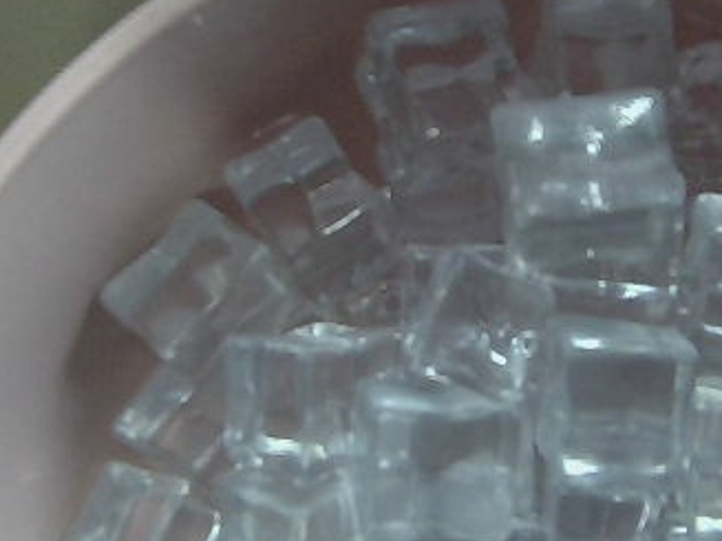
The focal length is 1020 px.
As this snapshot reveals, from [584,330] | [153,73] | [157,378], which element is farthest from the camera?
[157,378]

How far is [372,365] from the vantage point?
16.8 centimetres

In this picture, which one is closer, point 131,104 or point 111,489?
point 131,104

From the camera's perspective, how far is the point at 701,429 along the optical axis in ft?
0.524

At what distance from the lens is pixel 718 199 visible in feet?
0.539

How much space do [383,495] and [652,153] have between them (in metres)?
0.068

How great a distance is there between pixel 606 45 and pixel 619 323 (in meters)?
0.043

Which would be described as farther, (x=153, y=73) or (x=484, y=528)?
(x=484, y=528)

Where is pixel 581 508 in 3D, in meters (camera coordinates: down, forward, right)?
(0.038, 0.161, 0.035)

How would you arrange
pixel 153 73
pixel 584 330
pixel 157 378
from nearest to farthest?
pixel 153 73
pixel 584 330
pixel 157 378

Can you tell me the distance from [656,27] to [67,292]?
100mm

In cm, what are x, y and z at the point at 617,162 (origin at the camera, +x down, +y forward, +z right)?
(-1.5, 14.4, 3.7)

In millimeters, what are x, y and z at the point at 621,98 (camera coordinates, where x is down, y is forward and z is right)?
(-24, 142, 37)

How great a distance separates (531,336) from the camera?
15.6 centimetres

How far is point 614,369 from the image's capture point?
0.157m

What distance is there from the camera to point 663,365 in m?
0.157

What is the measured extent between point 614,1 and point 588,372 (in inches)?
2.25

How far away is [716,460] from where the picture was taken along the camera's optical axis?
0.526 ft

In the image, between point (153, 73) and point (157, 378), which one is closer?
point (153, 73)

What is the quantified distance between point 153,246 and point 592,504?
8.3 centimetres

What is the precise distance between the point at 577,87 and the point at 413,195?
0.104 feet

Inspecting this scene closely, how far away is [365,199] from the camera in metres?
0.175

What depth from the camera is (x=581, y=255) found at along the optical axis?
0.491ft
